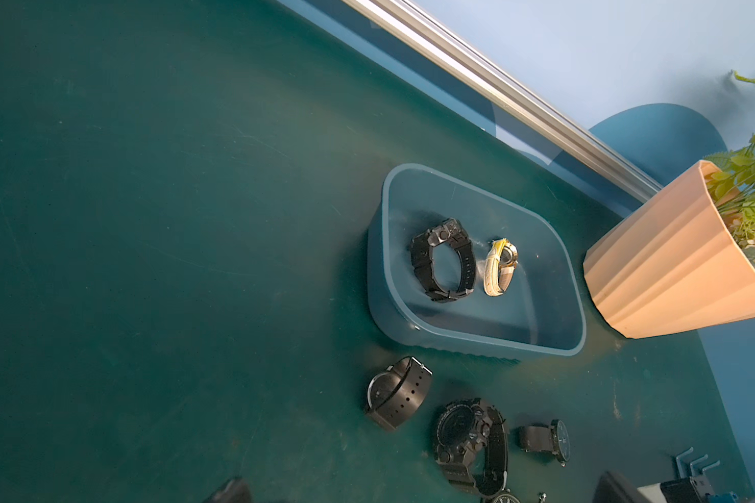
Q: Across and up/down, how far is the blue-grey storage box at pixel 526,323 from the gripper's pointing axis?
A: Right 4.7 inches, then down 5.6 inches.
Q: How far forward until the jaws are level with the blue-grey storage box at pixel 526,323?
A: 10.7 inches.
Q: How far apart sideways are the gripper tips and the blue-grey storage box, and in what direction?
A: Right 4.7 inches.
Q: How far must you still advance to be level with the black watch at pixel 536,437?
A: 6.5 inches.
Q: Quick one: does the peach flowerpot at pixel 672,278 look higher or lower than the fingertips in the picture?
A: Higher.
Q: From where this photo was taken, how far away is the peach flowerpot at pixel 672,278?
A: 16.4 inches.
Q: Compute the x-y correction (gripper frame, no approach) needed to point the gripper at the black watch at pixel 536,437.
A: Right 4.2 inches, then down 7.6 inches.
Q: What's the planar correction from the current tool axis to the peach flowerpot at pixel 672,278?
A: Right 11.9 inches, then down 4.1 inches.
